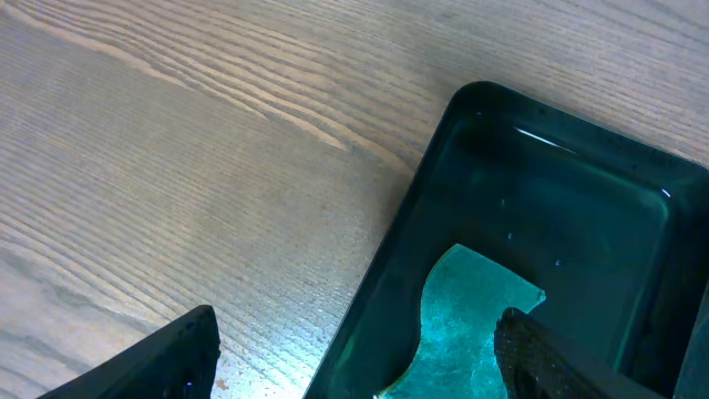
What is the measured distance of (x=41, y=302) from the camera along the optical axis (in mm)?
284

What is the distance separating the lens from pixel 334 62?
319 millimetres

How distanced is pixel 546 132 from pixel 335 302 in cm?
20.6

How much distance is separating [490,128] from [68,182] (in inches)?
14.20

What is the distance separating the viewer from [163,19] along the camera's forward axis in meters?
0.345

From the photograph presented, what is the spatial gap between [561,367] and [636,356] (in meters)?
0.234

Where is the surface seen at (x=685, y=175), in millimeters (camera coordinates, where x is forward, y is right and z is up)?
(240, 220, 16)

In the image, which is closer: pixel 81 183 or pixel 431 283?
pixel 431 283

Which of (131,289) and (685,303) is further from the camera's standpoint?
(131,289)

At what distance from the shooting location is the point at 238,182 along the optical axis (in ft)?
0.976

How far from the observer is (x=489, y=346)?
0.224 m

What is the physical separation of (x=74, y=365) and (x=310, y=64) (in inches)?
12.01

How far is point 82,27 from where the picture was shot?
1.146 feet

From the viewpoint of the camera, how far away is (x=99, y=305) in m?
0.281

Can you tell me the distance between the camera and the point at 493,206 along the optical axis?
274 mm

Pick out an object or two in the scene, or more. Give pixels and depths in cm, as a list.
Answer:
- small rectangular tray (360,360): 25.4 cm

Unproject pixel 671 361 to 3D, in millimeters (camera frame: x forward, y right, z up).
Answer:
(214, 188, -97)

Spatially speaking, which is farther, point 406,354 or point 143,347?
point 406,354
